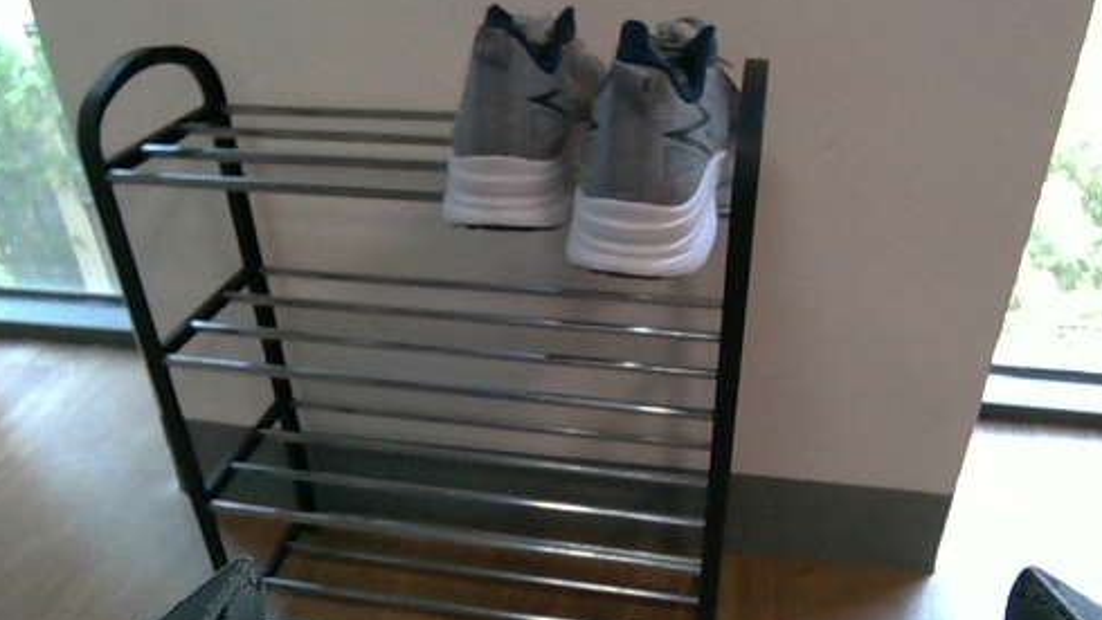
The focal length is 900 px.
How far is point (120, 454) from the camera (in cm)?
121.7
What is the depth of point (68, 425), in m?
1.281
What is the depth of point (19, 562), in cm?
104.3
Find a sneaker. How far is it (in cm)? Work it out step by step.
Pixel: (529, 88)
Endpoints: (499, 227), (547, 21)
Span in pixels = √((547 − 499)² + (227 − 21)²) = 212 px
Actual span ≈ 13.7 cm
Depth = focal length × actual span ÷ span in pixels = 900 × 13.7 ÷ 212 = 58.2 cm
